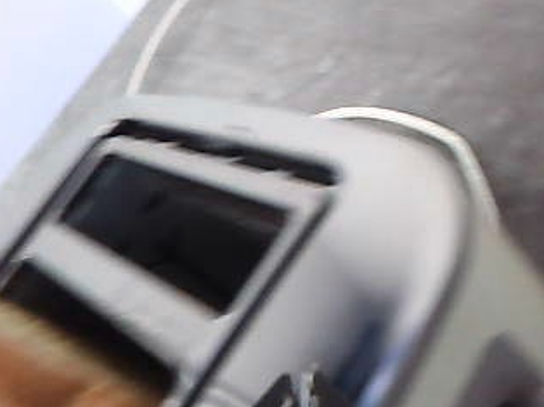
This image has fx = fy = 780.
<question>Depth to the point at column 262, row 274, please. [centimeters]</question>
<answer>20.9 centimeters</answer>
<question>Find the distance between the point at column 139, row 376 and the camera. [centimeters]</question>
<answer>22.7 centimeters</answer>
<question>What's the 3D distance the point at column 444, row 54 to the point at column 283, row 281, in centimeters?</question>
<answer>36.3 centimeters</answer>
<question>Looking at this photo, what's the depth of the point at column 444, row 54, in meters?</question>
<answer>0.526 meters</answer>
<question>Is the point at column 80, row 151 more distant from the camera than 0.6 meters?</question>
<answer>no</answer>
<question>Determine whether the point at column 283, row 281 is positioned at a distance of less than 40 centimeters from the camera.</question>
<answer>yes</answer>
